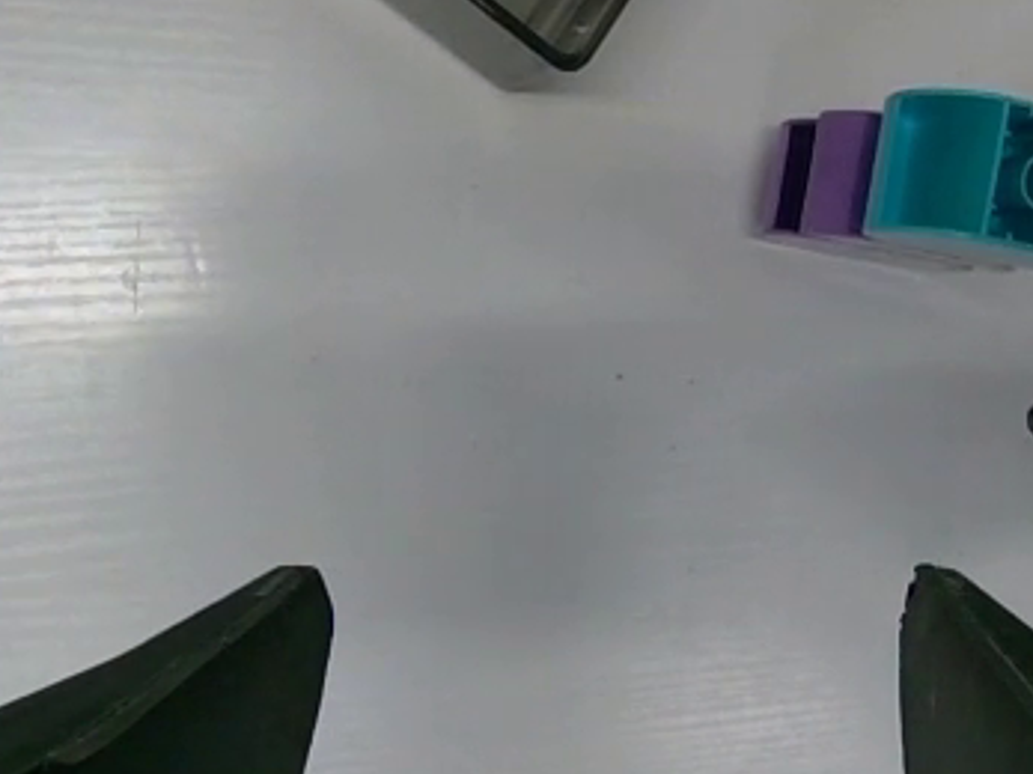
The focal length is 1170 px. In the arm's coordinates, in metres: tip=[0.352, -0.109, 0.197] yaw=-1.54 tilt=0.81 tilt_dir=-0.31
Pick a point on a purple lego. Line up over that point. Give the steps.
Purple lego: at (817, 177)
Going straight down, the gripper lands at: (388, 445)
Gap right in the picture ≈ 0.103 m
Gap up in the picture ≈ 0.071 m
Picture right, in the arm's axes = (cos(yaw), sin(yaw)) = (cos(-1.54), sin(-1.54)) = (0.031, -1.000)
Picture up, in the arm's axes = (-sin(yaw), cos(yaw)) = (1.000, 0.031)
Move = gap right × picture right + gap up × picture up = 0.103 × (0.031, -1.000) + 0.071 × (1.000, 0.031) = (0.074, -0.101) m
Target = tip + move = (0.352, -0.109) + (0.074, -0.101) = (0.426, -0.210) m
Distance to move = √(0.074² + (-0.101)²) = 0.125 m
Lined up to begin with (within 0.02 m)? 0.125 ≥ 0.02, so no
